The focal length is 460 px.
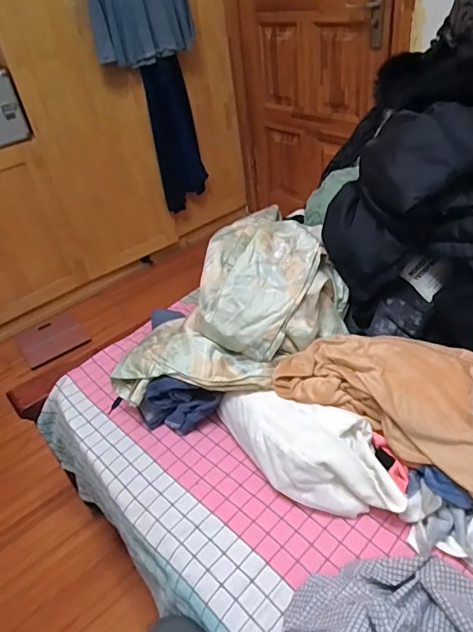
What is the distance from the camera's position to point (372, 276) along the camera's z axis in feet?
2.815

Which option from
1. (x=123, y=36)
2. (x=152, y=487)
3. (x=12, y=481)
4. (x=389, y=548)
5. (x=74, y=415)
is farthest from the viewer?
(x=123, y=36)

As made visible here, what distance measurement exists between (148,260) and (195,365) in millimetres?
1694

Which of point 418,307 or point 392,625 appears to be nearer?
point 392,625

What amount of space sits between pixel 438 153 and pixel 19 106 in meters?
1.592

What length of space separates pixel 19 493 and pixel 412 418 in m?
1.254

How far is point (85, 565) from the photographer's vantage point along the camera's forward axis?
1.214 m

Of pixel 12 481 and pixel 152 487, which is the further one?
pixel 12 481

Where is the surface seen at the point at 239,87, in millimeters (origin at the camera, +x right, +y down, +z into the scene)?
(15, -1128, 2284)

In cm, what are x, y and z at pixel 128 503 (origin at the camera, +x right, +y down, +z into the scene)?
(-18.3, 31.6, 78.1)

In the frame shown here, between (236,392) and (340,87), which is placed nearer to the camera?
(236,392)

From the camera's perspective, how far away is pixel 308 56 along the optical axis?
1.905 m

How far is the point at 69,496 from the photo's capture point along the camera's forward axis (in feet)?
4.612

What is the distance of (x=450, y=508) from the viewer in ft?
2.199

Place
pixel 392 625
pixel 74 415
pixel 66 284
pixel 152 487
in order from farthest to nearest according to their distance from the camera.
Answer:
pixel 66 284 > pixel 74 415 > pixel 152 487 > pixel 392 625

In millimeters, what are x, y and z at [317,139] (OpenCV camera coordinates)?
(363, -786, 2064)

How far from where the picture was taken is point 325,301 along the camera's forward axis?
868mm

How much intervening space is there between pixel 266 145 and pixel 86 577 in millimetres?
2023

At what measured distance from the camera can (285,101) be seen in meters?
2.115

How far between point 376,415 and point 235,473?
25.8cm

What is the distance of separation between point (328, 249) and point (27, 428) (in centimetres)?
121.6

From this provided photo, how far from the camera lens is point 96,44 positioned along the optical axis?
177.6cm

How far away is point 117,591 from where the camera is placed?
1147mm
